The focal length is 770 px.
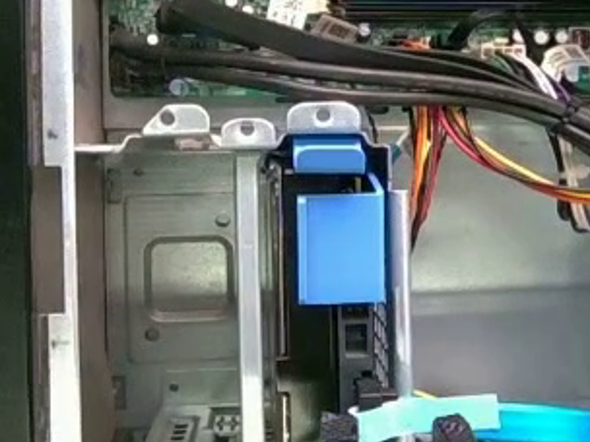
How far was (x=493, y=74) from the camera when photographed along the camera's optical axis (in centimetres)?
26.6

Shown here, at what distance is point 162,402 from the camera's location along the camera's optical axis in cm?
34.2

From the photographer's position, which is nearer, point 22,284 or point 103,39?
point 22,284

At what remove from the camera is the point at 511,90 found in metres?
0.260

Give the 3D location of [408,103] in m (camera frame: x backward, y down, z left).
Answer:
(-0.255, -0.040, -0.038)

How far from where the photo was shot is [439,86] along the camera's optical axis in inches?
10.05

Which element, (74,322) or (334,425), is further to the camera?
(74,322)

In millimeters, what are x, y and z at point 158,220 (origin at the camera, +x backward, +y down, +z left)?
(-337, -1, 58)

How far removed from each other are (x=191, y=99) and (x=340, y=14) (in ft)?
0.234

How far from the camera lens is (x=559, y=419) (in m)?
0.184

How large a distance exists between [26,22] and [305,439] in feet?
0.381

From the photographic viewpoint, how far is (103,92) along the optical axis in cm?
32.1

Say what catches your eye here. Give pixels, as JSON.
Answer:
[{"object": "light blue data cable", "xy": [480, 415]}]

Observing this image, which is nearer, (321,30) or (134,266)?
(321,30)

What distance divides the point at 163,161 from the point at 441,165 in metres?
0.122

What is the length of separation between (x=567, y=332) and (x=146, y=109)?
21.4 centimetres

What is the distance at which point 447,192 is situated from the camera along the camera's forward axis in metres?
0.344

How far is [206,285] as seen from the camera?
1.118 ft
